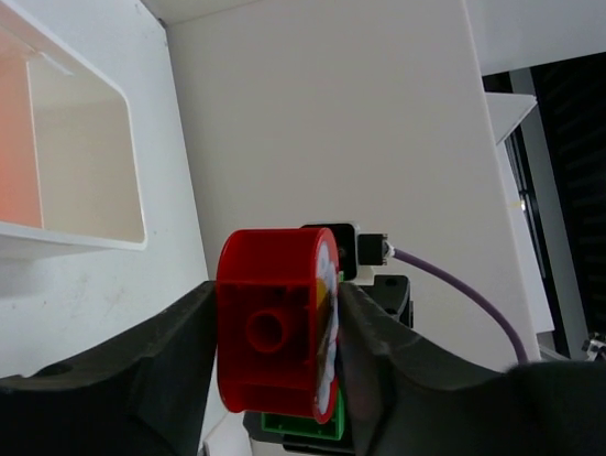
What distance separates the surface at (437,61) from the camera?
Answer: 30.3 inches
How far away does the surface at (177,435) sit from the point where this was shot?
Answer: 3.7 inches
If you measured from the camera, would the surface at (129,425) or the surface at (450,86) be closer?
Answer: the surface at (129,425)
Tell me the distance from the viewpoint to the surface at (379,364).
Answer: 3.2 inches
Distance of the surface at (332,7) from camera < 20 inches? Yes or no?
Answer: no
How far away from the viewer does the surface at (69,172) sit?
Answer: 14.5 inches
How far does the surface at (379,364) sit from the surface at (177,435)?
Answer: 1.9 inches
